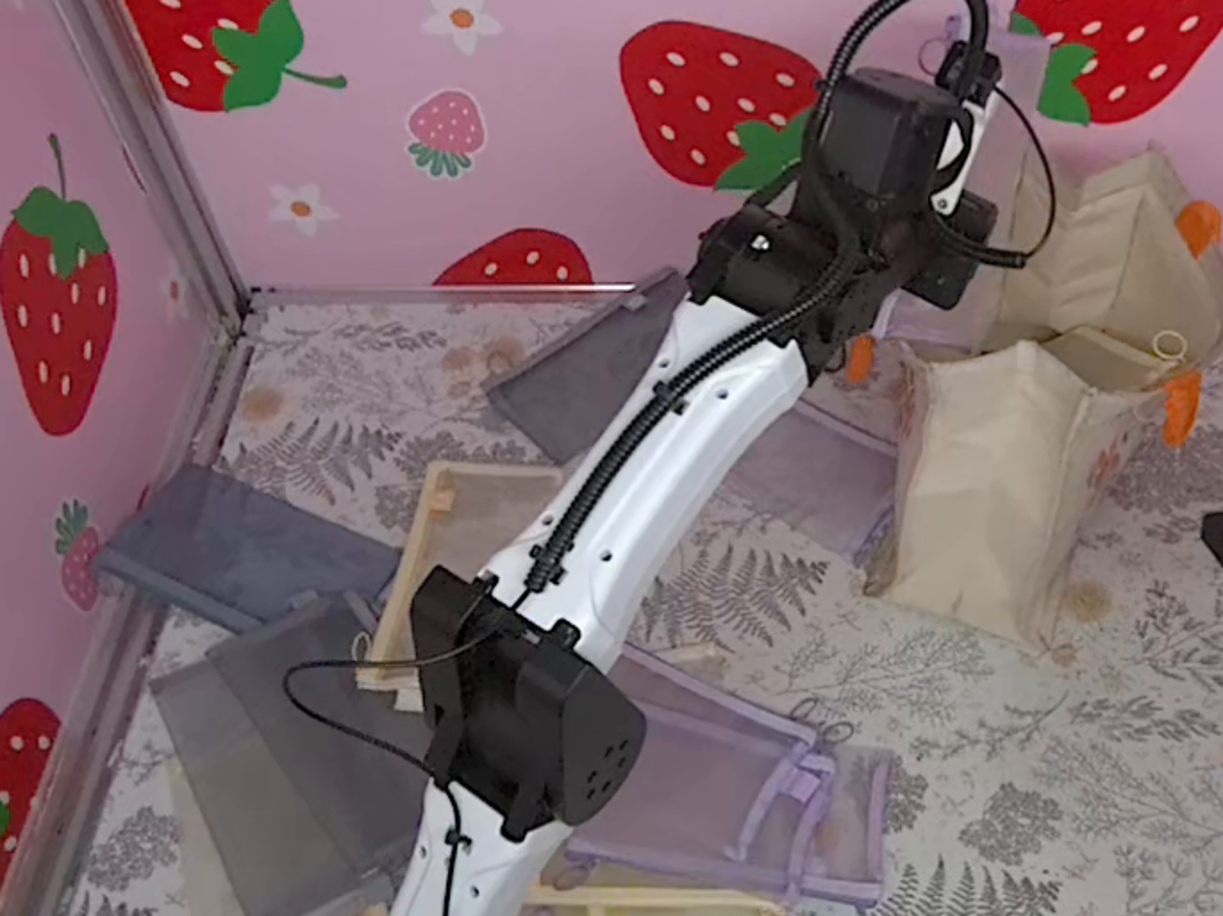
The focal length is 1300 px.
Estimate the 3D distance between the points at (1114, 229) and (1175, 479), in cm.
22.3
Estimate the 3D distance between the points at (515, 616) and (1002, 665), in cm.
51.9
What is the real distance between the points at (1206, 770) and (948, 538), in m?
0.247
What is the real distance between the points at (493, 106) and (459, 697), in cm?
66.2
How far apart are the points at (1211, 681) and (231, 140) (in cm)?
92.9
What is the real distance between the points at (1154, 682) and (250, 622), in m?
0.695
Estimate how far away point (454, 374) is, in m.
1.181
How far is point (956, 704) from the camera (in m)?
0.971
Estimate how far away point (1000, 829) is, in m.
0.913
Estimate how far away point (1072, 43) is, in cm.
107.9
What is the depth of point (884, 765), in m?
0.936
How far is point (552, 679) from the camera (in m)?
0.555
